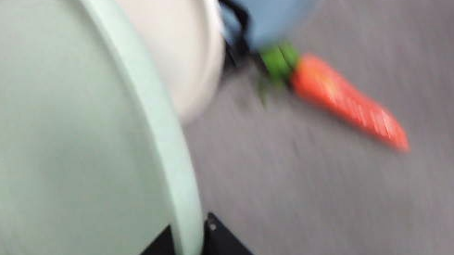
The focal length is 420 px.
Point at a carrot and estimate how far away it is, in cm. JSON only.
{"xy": [311, 77], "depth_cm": 45.4}
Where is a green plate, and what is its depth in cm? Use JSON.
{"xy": [60, 142], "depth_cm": 16.6}
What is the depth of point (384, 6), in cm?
53.5
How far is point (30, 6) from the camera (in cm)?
15.4
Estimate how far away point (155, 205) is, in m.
0.133
